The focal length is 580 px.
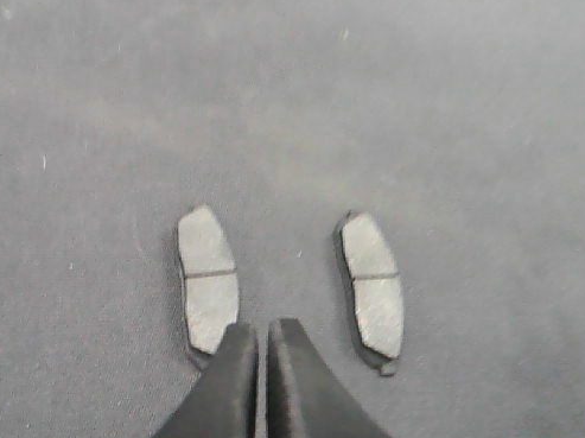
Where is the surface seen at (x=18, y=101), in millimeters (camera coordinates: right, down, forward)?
(-199, -85, 415)

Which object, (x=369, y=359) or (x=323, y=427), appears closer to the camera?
(x=323, y=427)

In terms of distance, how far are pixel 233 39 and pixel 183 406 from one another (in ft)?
1.470

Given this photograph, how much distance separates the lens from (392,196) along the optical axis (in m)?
0.451

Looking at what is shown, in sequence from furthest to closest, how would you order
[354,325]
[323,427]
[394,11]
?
1. [394,11]
2. [354,325]
3. [323,427]

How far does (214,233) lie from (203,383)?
0.293m

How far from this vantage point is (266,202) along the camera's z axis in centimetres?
42.2

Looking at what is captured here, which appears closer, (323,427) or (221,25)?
(323,427)

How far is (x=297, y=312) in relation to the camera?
38.5 cm

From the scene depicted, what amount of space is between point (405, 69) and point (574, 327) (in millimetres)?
252

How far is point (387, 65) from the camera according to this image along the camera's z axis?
0.524 metres

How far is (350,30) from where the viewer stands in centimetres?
53.7

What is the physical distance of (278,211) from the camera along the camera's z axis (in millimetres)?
420

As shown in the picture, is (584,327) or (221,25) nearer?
(584,327)

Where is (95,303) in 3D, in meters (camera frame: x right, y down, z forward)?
(-0.122, 0.052, 0.356)

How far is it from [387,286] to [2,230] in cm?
25.3

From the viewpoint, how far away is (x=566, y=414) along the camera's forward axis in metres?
0.395

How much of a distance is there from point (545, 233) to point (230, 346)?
41.4cm

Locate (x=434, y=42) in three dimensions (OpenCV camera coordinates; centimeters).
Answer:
(13.3, -16.6, 55.5)

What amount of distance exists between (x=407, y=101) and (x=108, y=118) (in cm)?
25.0

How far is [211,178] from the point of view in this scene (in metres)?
0.420

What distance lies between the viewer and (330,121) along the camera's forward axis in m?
0.475

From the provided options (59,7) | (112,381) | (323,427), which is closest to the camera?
(323,427)
